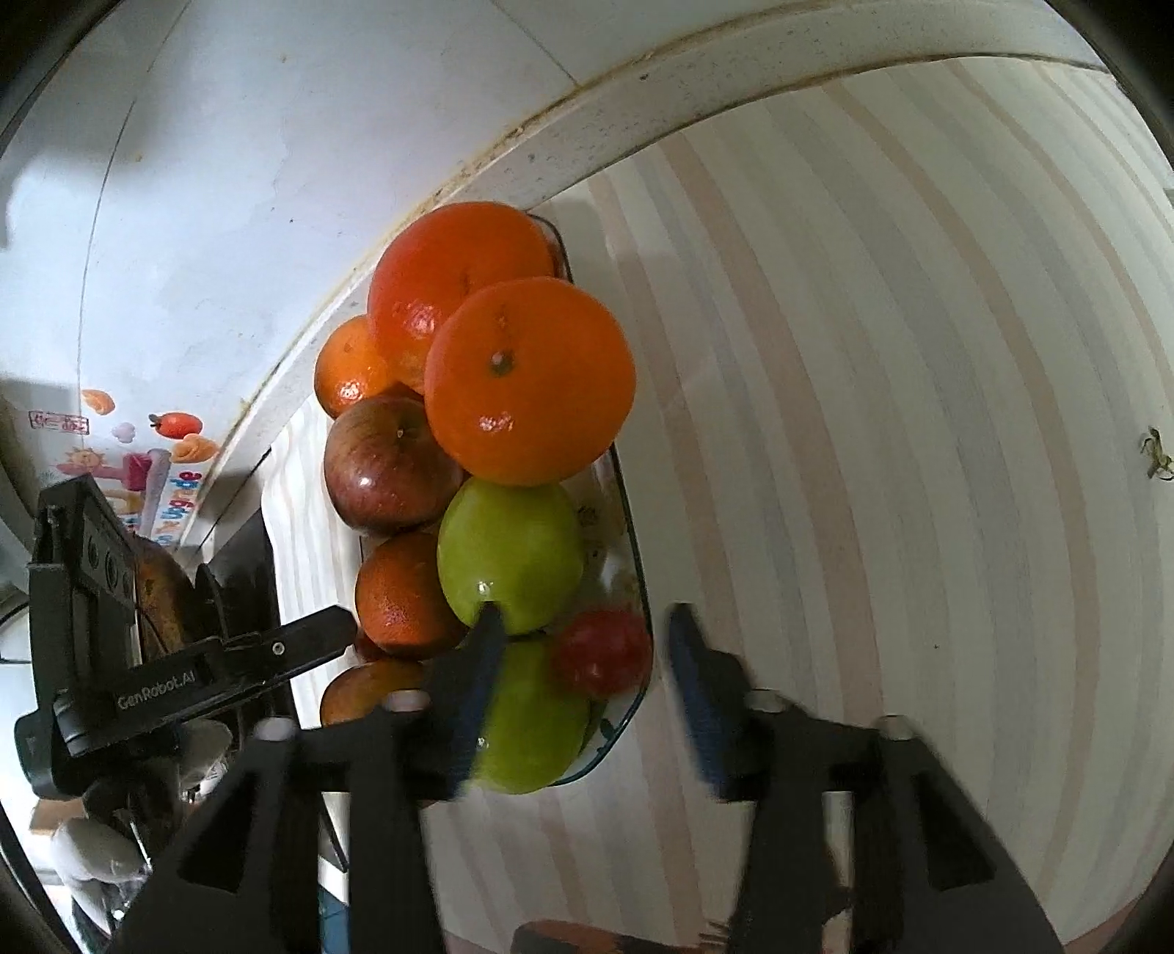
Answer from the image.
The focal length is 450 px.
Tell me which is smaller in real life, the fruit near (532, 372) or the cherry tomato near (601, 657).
the cherry tomato

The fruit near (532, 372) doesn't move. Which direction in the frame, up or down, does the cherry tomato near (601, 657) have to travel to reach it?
up

